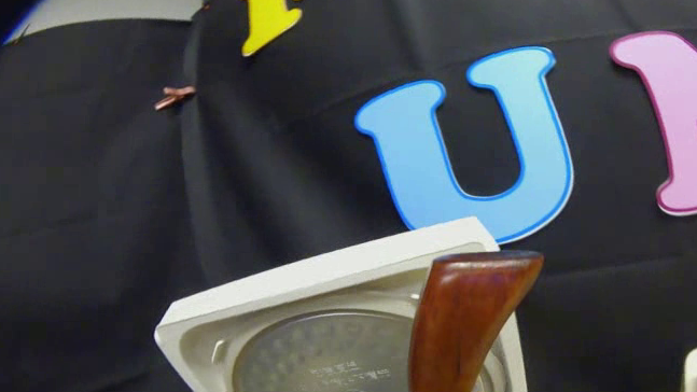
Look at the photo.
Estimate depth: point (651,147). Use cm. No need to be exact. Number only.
33
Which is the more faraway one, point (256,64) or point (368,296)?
point (256,64)
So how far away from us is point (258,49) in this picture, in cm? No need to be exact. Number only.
68
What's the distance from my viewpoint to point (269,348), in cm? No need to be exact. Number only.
20
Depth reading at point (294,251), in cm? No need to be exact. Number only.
61
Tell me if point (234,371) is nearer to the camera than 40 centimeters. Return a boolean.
true
